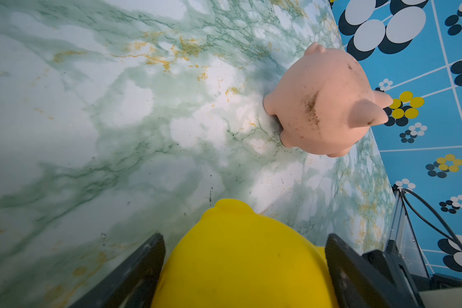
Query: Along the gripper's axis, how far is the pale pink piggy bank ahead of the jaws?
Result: 10.7 cm.
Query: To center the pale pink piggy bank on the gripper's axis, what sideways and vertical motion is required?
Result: Right by 8.0 cm and up by 4.8 cm.
